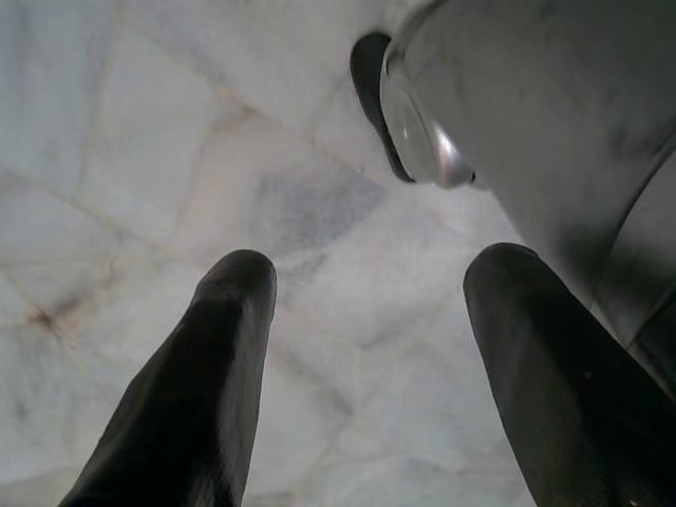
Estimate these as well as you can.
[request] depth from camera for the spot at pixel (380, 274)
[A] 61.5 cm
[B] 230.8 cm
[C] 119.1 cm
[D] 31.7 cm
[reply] A
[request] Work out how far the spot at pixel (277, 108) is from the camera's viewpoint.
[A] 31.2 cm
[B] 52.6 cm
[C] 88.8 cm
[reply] B
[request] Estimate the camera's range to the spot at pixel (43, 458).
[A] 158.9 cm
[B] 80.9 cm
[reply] B
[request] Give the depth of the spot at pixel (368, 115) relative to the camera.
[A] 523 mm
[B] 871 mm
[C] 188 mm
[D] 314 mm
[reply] A
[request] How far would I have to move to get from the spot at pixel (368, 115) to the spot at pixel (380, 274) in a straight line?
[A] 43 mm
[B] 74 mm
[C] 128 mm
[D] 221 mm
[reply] D
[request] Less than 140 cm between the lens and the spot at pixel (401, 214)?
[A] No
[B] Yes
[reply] B
